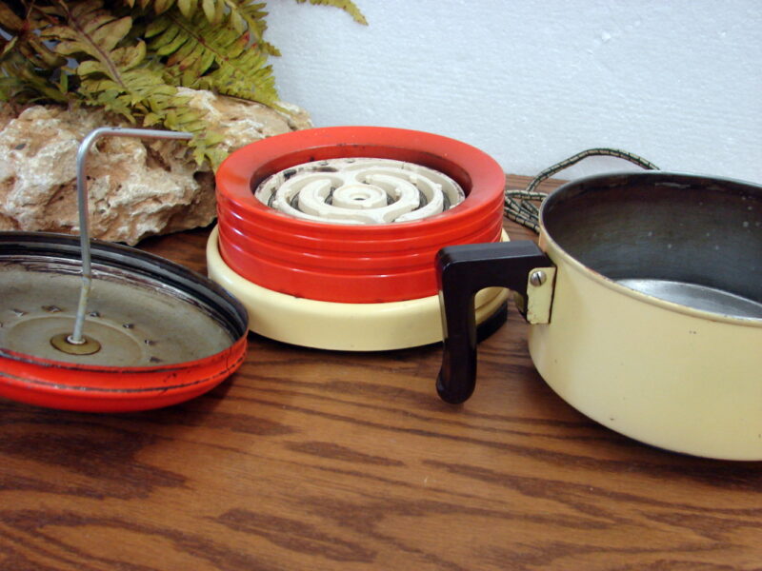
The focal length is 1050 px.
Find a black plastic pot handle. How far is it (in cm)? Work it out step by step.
Position in the image: (461, 295)
Opposite edges: (440, 396), (499, 242)
Size in the image = √((499 - 440)² + (396 - 242)²) = 165 px
Physical size ≈ 7.8 cm
Distance from the camera = focal length · physical size / size in the image = 1050 · 7.8 / 165 = 49.6 cm
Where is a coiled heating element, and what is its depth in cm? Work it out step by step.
Position in the image: (359, 190)
Opposite edges: (254, 192), (464, 192)
Size in the image = 464 - 254 = 210 px
Physical size ≈ 12.4 cm
Distance from the camera = focal length · physical size / size in the image = 1050 · 12.4 / 210 = 62.0 cm
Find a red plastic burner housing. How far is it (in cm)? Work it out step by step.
Position in the image: (339, 244)
Opposite edges: (219, 229), (502, 204)
Size in the image = √((502 - 219)² + (229 - 204)²) = 284 px
Physical size ≈ 15.4 cm
Distance from the camera = focal length · physical size / size in the image = 1050 · 15.4 / 284 = 56.9 cm
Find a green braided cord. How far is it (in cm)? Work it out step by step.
Position in the image: (525, 198)
Opposite edges: (504, 211), (635, 154)
Size in the image = √((635 - 504)² + (211 - 154)²) = 143 px
Physical size ≈ 10.1 cm
Distance from the camera = focal length · physical size / size in the image = 1050 · 10.1 / 143 = 74.2 cm
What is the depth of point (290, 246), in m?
0.556
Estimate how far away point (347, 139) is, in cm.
67.1
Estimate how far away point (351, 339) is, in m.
0.563
